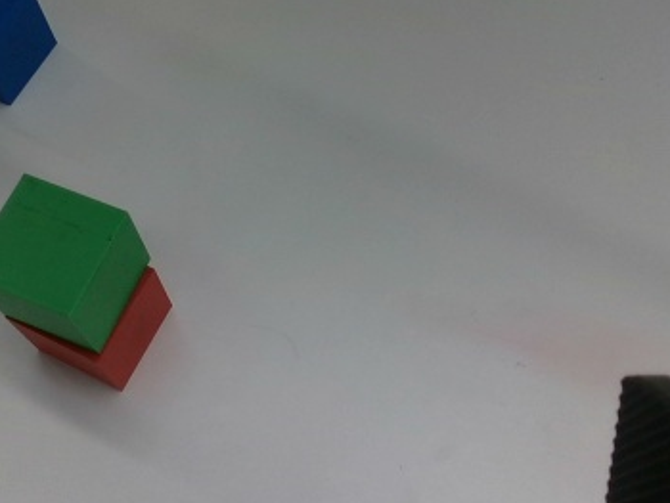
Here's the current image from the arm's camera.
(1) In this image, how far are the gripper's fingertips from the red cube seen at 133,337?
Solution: It's 28.7 cm.
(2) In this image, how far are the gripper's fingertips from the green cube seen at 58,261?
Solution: It's 23.6 cm.
